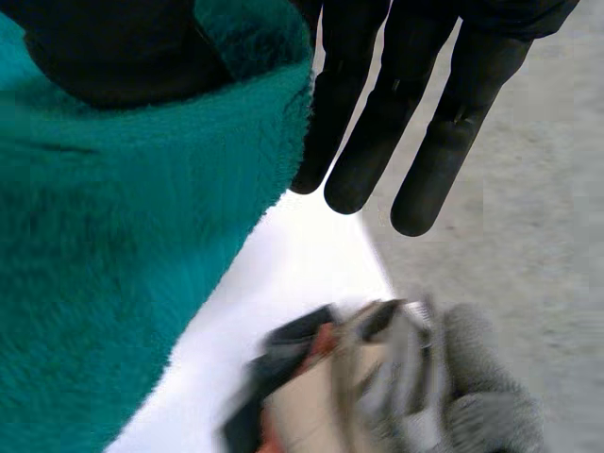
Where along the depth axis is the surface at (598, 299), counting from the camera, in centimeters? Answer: 51.9
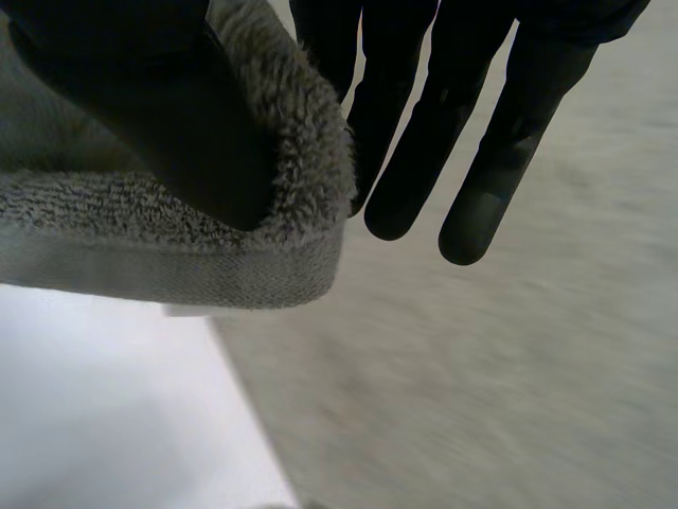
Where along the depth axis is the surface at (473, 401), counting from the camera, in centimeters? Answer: 55.6
